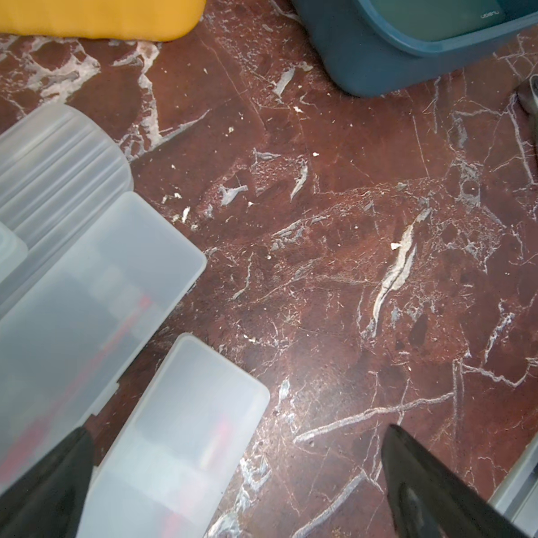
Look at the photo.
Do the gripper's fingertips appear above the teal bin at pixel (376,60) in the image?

no

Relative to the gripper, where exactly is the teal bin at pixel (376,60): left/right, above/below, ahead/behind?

109 mm right, then 117 mm up, then 215 mm forward

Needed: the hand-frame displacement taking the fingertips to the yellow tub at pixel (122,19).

78 mm left, then 137 mm up, then 193 mm forward

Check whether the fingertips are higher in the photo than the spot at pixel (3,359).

no

